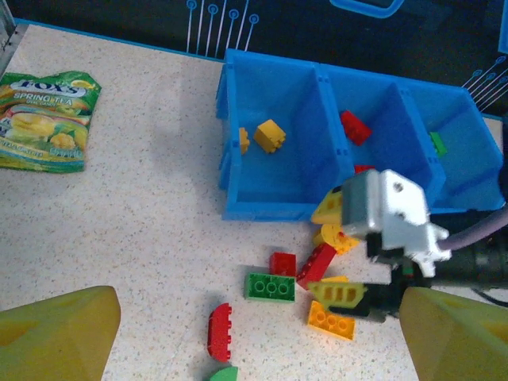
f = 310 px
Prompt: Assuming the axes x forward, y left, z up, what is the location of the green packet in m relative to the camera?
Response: [0.423, 0.287, 0.109]

